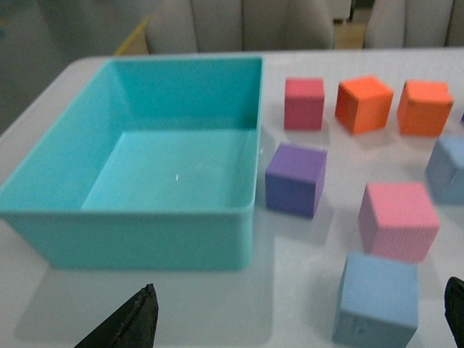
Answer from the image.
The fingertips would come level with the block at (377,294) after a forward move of 13 centimeters.
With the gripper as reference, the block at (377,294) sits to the right.
